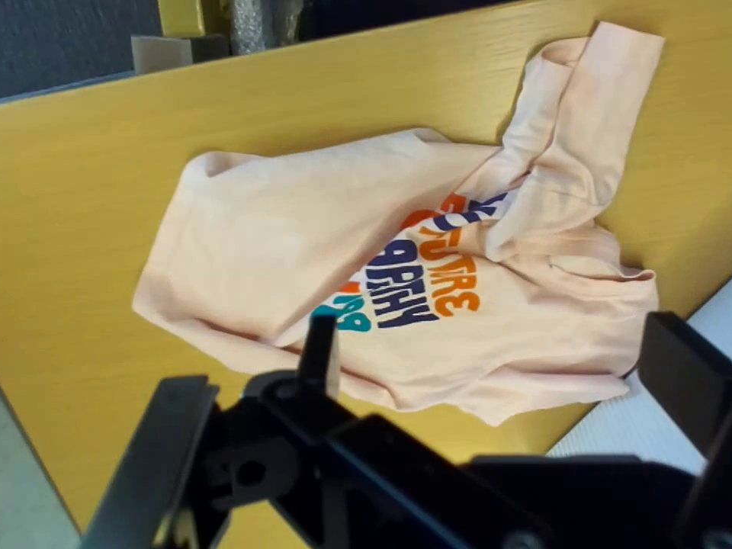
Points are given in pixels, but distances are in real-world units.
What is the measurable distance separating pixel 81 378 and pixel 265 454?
0.550 metres

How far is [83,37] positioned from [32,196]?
84.7 cm

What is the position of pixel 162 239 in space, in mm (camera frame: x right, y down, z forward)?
(-181, -32, 510)

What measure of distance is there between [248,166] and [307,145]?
5.4 cm

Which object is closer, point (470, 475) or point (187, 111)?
point (470, 475)

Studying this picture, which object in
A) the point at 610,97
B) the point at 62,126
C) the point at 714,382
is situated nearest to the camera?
the point at 714,382

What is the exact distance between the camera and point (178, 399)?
4.29 inches

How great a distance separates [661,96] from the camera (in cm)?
42.9

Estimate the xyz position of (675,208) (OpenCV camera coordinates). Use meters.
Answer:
(0.264, -0.056, 0.464)

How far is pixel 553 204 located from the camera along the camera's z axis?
449mm

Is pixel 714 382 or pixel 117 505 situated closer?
pixel 117 505

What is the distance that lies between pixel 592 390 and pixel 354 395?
0.234m

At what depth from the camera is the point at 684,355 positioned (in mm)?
135

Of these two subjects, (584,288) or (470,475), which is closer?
(470,475)

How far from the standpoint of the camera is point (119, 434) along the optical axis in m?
0.614

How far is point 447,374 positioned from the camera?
0.549 metres

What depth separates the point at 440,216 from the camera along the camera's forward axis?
1.520 ft

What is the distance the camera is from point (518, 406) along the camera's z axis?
55.7 cm

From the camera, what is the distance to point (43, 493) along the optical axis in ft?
2.120

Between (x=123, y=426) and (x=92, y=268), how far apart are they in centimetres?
18.4

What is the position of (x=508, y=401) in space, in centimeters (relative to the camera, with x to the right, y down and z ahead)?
(14.3, 12.8, 55.6)

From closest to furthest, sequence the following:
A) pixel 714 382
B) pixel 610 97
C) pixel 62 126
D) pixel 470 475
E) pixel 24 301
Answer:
pixel 470 475
pixel 714 382
pixel 610 97
pixel 62 126
pixel 24 301

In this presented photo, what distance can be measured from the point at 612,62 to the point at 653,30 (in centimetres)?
3.8
